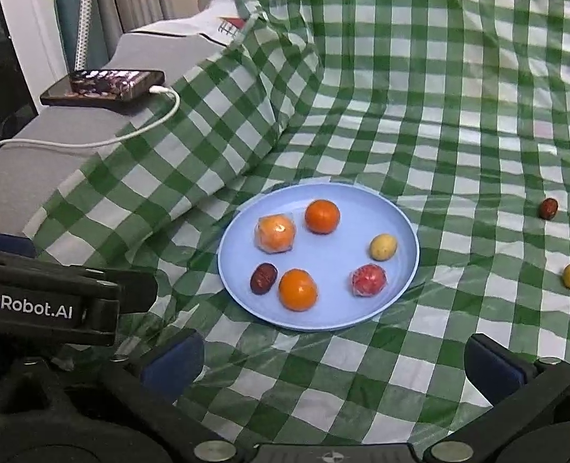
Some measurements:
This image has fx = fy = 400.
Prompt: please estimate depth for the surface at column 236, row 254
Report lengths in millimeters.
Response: Its depth is about 418 mm.

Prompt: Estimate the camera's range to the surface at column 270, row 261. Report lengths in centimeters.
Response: Its depth is about 41.7 cm.

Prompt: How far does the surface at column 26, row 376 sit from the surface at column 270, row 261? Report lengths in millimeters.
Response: That's roughly 345 mm.

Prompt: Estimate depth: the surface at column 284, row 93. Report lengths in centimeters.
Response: It's roughly 61.5 cm from the lens.

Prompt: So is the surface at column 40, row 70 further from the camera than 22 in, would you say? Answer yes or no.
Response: Yes.

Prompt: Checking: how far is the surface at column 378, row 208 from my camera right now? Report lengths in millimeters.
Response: Roughly 441 mm.

